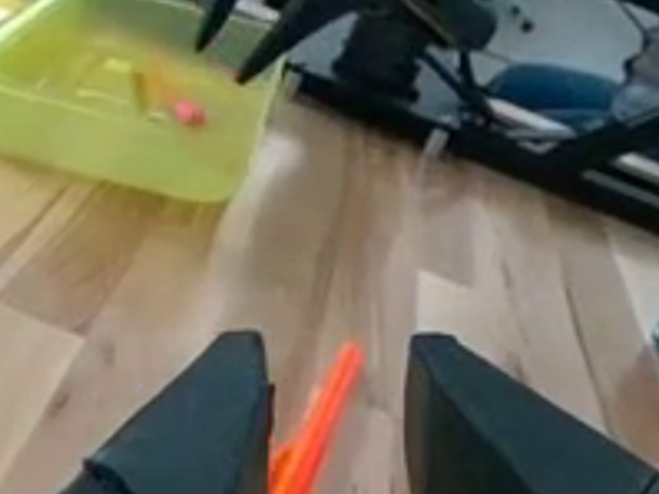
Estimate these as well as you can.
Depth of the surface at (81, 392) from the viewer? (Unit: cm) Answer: 37.2 centimeters
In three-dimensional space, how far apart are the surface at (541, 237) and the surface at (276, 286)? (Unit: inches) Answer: 9.6 inches
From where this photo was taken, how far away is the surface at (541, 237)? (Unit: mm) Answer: 679 millimeters
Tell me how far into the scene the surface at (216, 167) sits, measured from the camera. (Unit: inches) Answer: 19.7 inches
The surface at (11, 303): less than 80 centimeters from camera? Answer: Yes
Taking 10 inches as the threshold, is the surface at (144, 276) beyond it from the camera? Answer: Yes
